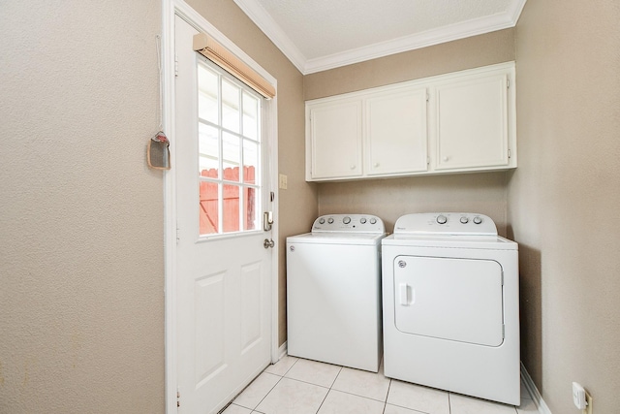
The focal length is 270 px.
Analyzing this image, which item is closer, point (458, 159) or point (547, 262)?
point (547, 262)

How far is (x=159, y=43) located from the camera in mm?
1170

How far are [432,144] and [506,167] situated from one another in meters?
0.51

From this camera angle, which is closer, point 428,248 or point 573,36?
point 573,36

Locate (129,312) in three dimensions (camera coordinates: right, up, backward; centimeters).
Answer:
(-70, -41, -105)

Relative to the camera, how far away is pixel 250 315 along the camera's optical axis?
1.76 metres

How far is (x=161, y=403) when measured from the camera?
1176mm

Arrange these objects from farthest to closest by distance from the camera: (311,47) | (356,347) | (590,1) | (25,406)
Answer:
(311,47) > (356,347) > (590,1) > (25,406)

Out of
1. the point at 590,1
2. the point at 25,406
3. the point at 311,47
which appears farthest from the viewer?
the point at 311,47

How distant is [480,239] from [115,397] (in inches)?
80.7

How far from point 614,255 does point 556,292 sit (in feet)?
1.73

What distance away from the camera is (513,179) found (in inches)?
77.7

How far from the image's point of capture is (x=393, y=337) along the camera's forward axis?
178 cm

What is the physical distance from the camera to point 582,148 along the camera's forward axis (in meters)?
1.07

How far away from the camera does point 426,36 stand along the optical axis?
2.10 metres

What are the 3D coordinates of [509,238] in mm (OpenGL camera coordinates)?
(1554, -242, -2105)

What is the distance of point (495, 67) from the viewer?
194cm

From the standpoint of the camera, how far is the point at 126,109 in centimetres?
104

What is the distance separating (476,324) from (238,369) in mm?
1450

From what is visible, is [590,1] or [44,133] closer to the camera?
[44,133]

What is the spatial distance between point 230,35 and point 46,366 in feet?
5.65

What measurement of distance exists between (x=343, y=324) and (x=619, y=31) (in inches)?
75.2

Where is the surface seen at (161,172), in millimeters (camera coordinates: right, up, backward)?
(-653, 153, -1184)
